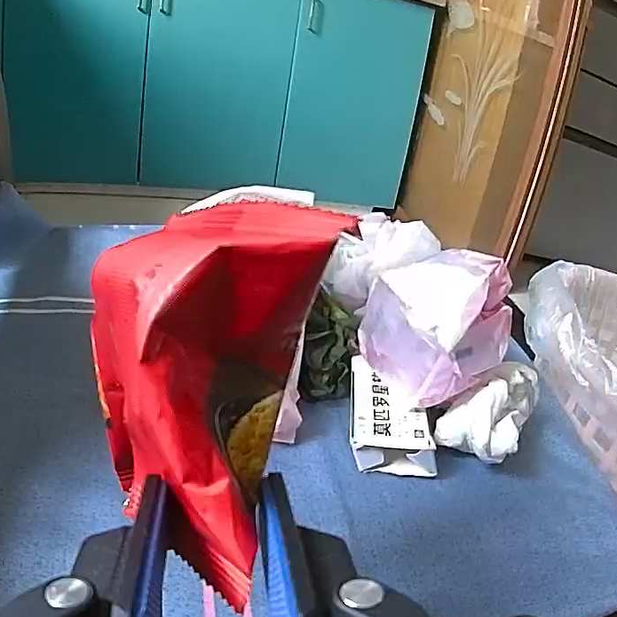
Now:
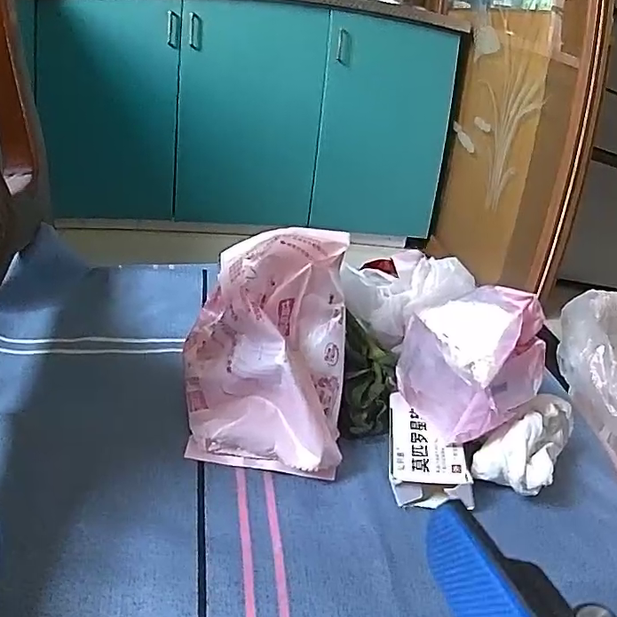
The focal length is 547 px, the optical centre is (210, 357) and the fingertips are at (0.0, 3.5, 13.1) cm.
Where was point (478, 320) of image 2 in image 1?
[444, 282]
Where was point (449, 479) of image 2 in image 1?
[412, 444]
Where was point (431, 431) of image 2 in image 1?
[393, 394]
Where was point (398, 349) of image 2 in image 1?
[361, 311]
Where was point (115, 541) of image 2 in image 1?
[69, 504]
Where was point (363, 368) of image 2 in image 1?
[324, 330]
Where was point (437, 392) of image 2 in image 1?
[400, 355]
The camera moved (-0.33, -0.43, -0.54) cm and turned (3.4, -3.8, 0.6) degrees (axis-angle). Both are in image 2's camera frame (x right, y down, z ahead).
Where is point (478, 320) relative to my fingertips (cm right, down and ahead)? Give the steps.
Same point in image 1: (444, 282)
Lens distortion: too large to triangulate
Depth ≈ 23.9 cm
Right of the camera ≈ 12.8 cm
Down from the camera ≈ -1.8 cm
From the fingertips = (right, down, depth) - fingertips = (12.8, -1.8, 23.9) - (0.0, 3.5, 13.1) = (12.8, -5.3, 10.8) cm
If I closed now, would that point be between the fingertips? no
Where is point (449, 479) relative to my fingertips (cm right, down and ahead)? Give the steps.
Same point in image 1: (412, 444)
Lens distortion: too large to triangulate
Depth ≈ 24.5 cm
Right of the camera ≈ 11.7 cm
Down from the camera ≈ 6.0 cm
From the fingertips = (right, down, depth) - fingertips = (11.7, 6.0, 24.5) - (0.0, 3.5, 13.1) = (11.7, 2.5, 11.4) cm
If I closed now, would that point be between the fingertips? no
